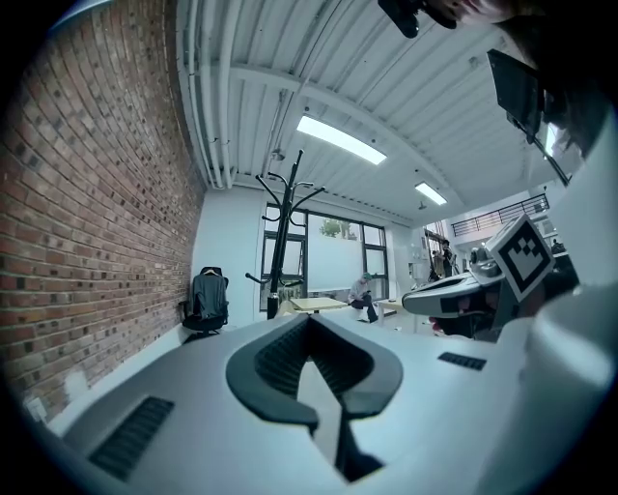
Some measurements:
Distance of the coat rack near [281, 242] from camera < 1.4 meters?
yes
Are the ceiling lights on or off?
The ceiling lights are on.
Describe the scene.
A fisheye view from a gripper shows a bright indoor room with a brick wall on the left and a white ribbed ceiling. A black coat rack stands in front of the windows, and a person is seated in the background. A black-and-white square marker is visible on the right.
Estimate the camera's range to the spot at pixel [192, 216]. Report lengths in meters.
1.73
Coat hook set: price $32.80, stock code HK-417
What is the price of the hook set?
$32.80
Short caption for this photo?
Gripper's view of a bright workspace
